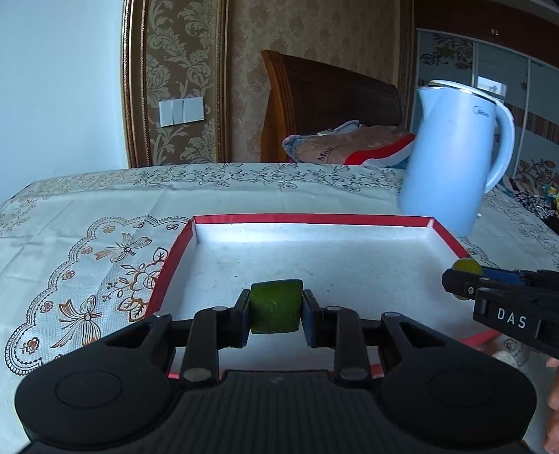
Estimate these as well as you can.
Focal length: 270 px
(1) If I drew a straight line from the surface at 467,302 to the surface at 404,73, how long would it be in cm? Number only.
Solution: 295.2
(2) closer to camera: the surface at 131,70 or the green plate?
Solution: Not in view.
(3) How far does the surface at 181,47 sit from the surface at 175,25 in cm? Number only.
Solution: 9.0
(4) Locate the red tray and estimate the distance from the camera (cm).
Solution: 314,220, 31.1 centimetres
